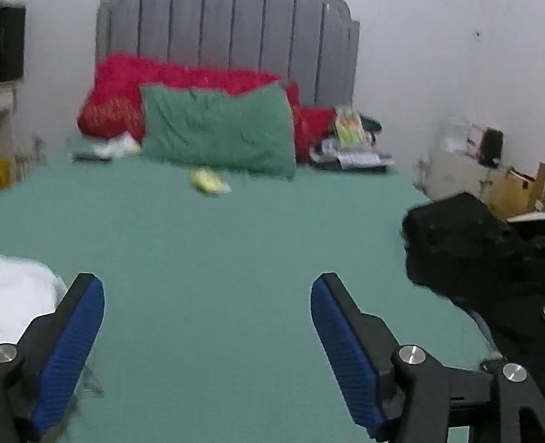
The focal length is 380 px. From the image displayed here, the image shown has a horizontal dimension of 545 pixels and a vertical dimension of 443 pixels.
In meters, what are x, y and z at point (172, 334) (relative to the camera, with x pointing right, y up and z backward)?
(-0.153, -0.183, -0.574)

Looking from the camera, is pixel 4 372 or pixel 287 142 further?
pixel 287 142

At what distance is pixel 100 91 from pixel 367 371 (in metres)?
1.68

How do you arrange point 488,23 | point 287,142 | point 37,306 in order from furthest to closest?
point 488,23, point 287,142, point 37,306

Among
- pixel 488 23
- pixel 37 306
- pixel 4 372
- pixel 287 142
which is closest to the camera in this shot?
pixel 4 372

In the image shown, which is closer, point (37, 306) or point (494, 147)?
point (37, 306)

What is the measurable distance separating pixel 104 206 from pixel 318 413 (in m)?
0.77

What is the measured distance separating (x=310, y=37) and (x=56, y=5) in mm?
1402

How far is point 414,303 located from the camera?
2.452 feet

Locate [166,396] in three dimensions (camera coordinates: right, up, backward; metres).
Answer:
(-0.132, -0.239, -0.459)

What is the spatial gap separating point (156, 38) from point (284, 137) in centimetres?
96.0

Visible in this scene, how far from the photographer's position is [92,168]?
3.921 feet

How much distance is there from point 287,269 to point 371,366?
0.73 meters

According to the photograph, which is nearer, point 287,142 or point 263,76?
point 287,142

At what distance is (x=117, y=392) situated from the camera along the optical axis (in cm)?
44.2

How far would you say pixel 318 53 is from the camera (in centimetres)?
191.6

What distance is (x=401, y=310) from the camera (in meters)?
0.72

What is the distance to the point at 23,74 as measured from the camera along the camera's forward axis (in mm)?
1570

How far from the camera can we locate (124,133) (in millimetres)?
1476

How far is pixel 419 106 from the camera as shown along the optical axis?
2225mm

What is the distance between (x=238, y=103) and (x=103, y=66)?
0.70 metres

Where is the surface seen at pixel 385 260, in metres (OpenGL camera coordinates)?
(0.279, -0.099, -0.903)

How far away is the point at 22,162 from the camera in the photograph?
1851 millimetres
